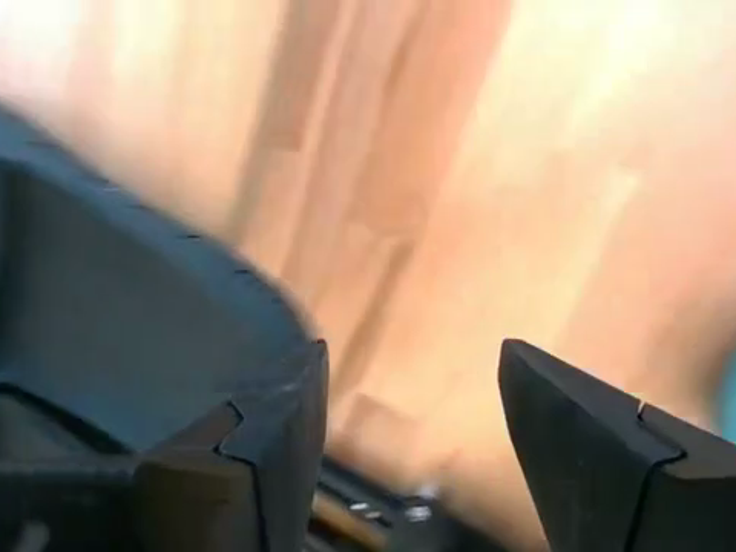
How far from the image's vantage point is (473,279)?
0.290 m

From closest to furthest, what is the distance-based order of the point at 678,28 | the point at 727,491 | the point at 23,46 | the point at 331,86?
1. the point at 727,491
2. the point at 678,28
3. the point at 331,86
4. the point at 23,46

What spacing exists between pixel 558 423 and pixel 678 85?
0.232m

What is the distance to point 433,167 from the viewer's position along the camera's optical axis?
286 millimetres

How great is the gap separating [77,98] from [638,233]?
1.255ft

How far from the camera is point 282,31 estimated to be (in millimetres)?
300

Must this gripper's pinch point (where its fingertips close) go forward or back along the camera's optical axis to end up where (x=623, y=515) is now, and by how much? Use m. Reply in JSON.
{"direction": "back", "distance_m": 0.044}

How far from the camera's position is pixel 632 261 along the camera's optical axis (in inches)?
10.32

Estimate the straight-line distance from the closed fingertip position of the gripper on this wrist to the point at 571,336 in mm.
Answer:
200

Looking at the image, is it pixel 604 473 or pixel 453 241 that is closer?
pixel 604 473

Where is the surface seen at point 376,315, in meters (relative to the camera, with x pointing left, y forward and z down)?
(-0.005, 0.313, 0.025)

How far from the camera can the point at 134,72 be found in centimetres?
33.9

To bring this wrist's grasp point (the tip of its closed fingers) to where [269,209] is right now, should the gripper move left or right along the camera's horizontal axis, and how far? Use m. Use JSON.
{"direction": "left", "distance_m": 0.073}

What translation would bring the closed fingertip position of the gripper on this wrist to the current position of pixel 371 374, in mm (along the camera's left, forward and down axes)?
(6, 212, 44)

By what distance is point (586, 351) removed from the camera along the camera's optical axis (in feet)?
0.910

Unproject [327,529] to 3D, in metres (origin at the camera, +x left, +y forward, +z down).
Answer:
(0.027, 0.330, 0.171)

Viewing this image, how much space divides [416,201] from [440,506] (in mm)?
197

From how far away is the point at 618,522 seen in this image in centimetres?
6.7

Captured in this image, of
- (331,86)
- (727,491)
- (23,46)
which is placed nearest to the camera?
(727,491)

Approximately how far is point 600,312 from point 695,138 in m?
0.097

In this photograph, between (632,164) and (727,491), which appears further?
(632,164)

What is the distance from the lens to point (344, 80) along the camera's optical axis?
0.293m

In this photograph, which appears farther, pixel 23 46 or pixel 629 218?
pixel 23 46

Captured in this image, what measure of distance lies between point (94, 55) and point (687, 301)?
0.407 m

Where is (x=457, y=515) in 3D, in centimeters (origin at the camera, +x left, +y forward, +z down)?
(-5.8, 32.0, 15.6)

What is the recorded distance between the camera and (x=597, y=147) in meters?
0.258

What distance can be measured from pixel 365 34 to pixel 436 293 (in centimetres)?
15.6
